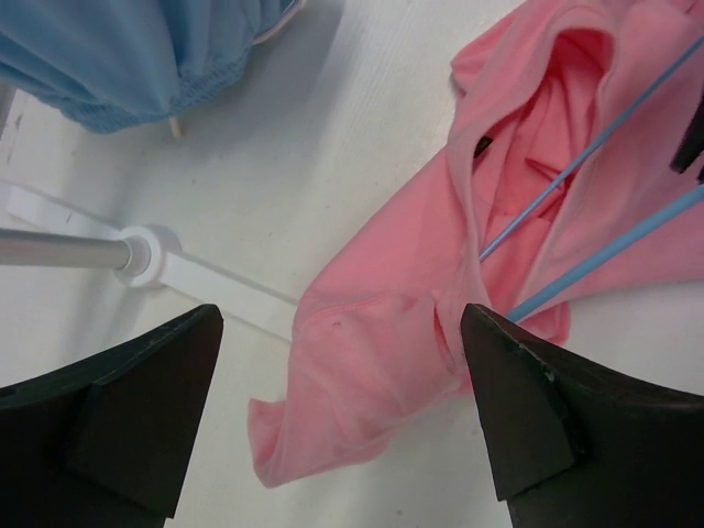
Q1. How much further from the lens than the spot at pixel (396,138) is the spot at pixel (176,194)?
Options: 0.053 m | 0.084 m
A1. 0.053 m

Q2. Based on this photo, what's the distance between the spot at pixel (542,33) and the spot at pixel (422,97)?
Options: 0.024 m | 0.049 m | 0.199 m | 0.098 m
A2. 0.098 m

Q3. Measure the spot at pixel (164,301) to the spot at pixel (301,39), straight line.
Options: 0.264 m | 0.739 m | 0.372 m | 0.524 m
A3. 0.264 m

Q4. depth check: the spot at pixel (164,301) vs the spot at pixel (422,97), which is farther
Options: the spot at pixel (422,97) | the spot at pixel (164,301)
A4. the spot at pixel (164,301)

